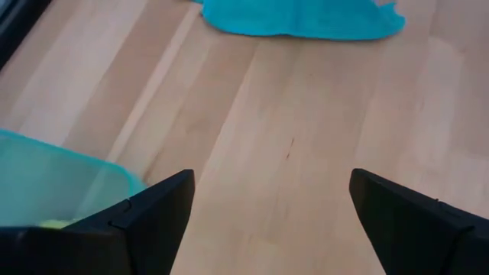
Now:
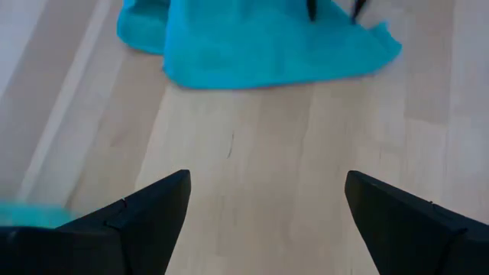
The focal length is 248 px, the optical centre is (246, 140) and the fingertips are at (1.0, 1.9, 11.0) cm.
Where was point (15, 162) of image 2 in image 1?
[108, 130]
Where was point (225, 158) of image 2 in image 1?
[284, 157]
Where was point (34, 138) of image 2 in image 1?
[125, 112]
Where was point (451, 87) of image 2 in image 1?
out of view
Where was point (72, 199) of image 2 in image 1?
[151, 171]
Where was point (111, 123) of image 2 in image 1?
[190, 112]
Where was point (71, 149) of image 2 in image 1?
[154, 128]
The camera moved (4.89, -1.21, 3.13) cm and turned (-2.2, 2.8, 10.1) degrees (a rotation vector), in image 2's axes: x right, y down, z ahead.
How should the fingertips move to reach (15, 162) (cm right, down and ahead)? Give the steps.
Match in image 1: (108, 130)
Lens distortion: small
With the camera's turn undone = (108, 130) rotated by (2.2, -2.8, -10.1) degrees = (91, 146)
Shift in x = 91 - 15 = 76 px
Pixels from centre = 91 - 246 = -155 px
Depth = (focal length * move right - pixels from centre * move ahead) / shift = (248 * 4.89 - (-155) * 3.13) / 76 = (1212.72 - (-485.15)) / 76 = 1697.87 / 76 = 22.3 cm
Right of the camera ~ -21.0 cm
Down from the camera ~ 2.0 cm
Offset = (right, down, depth) - fingertips = (-21.0, 2.0, 22.3) - (1.0, 1.9, 11.0) = (-22.0, 0.1, 11.3) cm
Would the fingertips close on that exact spot? no
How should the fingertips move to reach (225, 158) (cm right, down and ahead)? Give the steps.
Match in image 1: (284, 157)
Lens distortion: small
With the camera's turn undone = (284, 157) rotated by (2.2, -2.8, -10.1) degrees = (273, 142)
Shift in x = 273 - 225 = 48 px
Pixels from centre = 273 - 246 = 27 px
Depth = (focal length * move right - pixels from centre * move ahead) / shift = (248 * 4.89 - 27 * 3.13) / 48 = (1212.72 - 84.51) / 48 = 1128.21 / 48 = 23.5 cm
Right of the camera = (x - centre x) * depth / focal length = (225 - 246) * 23.5 / 248 = -2.0 cm
Down from the camera = (y - centre y) * depth / focal length = (158 - 140) * 23.5 / 248 = 1.7 cm
Offset = (right, down, depth) - fingertips = (-2.0, 1.7, 23.5) - (1.0, 1.9, 11.0) = (-3.0, -0.2, 12.5) cm
Would the fingertips close on that exact spot? no
